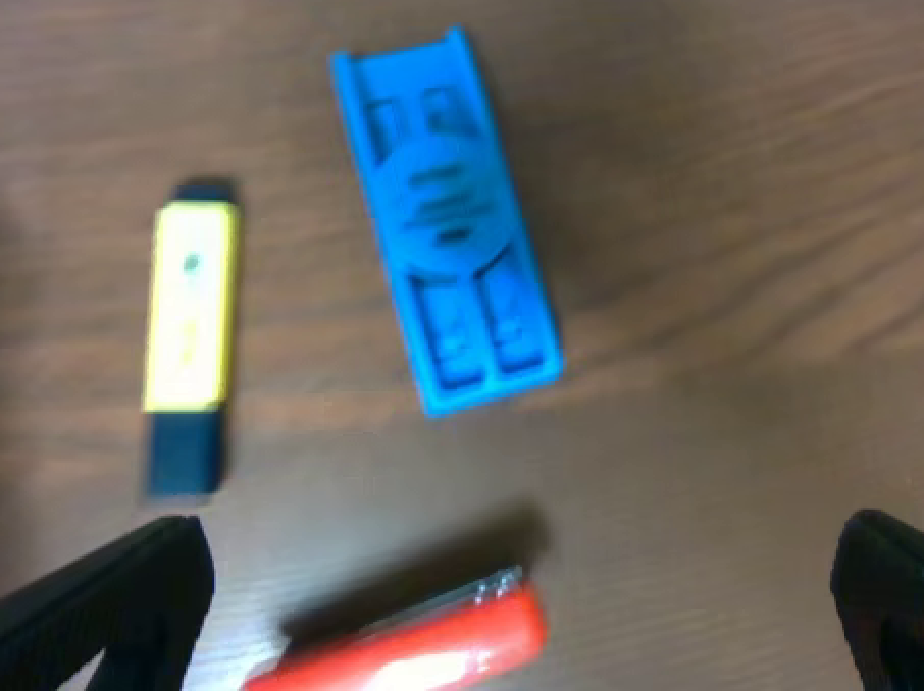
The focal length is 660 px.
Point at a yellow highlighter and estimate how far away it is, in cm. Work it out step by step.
Pixel: (198, 221)
Endpoints: (179, 494), (200, 184)
Span in pixels = sqrt((200 - 179)**2 + (494 - 184)**2) = 311 px
Real span ~ 11.9 cm
Distance from the camera = focal length * real span / span in pixels = 660 * 11.9 / 311 = 25.3 cm
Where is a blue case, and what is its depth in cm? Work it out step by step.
Pixel: (415, 111)
Endpoints: (402, 52), (497, 397)
Span in pixels = sqrt((497 - 402)**2 + (397 - 52)**2) = 358 px
Real span ~ 14.4 cm
Distance from the camera = focal length * real span / span in pixels = 660 * 14.4 / 358 = 26.5 cm
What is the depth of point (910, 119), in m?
0.297
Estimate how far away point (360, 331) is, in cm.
26.0
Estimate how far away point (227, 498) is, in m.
0.248
